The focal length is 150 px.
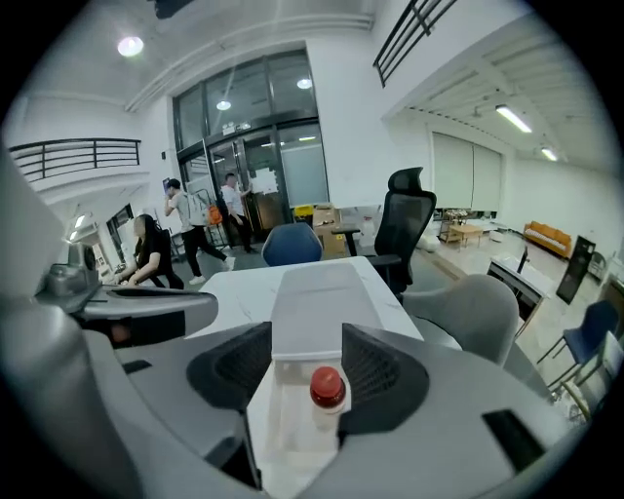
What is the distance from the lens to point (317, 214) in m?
2.504

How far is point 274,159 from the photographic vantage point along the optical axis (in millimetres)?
2628

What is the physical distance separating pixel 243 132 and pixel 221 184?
121.5 centimetres

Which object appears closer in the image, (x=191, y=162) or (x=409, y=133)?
(x=409, y=133)

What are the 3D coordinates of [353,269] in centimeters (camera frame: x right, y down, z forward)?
(11.1, 4.2, 36.2)

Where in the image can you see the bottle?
(328, 390)

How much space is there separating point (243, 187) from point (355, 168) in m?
2.307

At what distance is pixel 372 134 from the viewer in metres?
2.126

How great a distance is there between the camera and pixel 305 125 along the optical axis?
236.0 centimetres

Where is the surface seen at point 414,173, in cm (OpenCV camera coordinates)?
(61.0, -45.8, 68.5)

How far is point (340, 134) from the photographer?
2.177m

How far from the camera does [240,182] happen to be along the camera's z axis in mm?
2806

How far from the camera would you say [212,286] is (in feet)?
1.736

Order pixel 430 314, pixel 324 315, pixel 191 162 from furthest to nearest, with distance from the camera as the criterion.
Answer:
1. pixel 191 162
2. pixel 430 314
3. pixel 324 315

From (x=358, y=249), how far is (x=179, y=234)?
13.101 ft

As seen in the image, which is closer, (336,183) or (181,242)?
(336,183)

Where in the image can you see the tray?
(282,433)

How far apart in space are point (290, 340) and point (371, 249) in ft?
7.799

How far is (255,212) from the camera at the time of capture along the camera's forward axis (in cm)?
311.0
